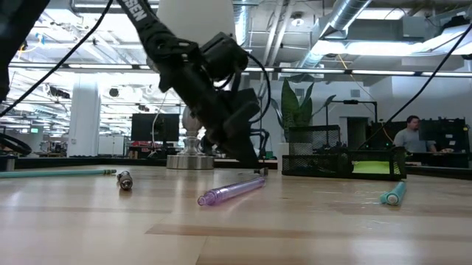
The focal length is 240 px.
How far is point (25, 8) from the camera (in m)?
0.390
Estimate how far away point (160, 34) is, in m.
0.384
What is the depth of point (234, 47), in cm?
40.3
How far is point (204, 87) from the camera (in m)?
0.394
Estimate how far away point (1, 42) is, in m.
0.379
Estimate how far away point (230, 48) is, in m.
0.402
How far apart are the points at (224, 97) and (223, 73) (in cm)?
4.1
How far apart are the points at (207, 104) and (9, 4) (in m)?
0.349
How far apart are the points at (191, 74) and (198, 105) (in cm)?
5.3
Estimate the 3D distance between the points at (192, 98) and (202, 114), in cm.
3.0
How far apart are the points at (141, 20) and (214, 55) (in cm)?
13.3
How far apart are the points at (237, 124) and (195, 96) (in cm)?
10.5
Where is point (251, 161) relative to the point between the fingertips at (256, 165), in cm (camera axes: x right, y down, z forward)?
-1.0, -0.8, -1.4
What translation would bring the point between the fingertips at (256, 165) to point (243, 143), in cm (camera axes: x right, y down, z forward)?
-2.4, -4.0, -1.7
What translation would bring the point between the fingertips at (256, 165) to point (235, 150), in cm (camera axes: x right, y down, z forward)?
-3.6, -2.8, -3.0
